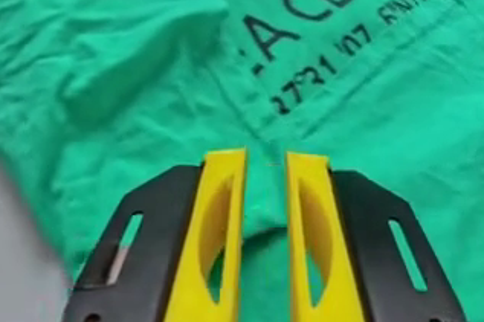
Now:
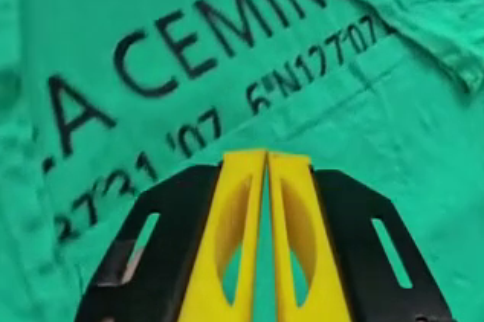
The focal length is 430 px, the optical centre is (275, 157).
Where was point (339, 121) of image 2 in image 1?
[449, 26]
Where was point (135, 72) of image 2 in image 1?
[301, 8]
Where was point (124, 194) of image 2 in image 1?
[316, 83]
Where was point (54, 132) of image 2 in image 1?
[256, 49]
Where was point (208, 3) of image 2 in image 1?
out of view
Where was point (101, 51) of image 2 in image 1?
out of view
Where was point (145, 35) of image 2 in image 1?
out of view
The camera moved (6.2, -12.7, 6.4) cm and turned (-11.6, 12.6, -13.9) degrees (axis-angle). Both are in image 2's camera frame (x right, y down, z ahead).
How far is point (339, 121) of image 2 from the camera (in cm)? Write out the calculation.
Match in image 1: (449, 26)
Lens distortion: too large to triangulate
Estimated depth ≈ 27.5 cm
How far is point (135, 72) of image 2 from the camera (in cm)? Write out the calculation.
Match in image 1: (301, 8)
Lens distortion: too large to triangulate
Estimated depth ≈ 22.1 cm
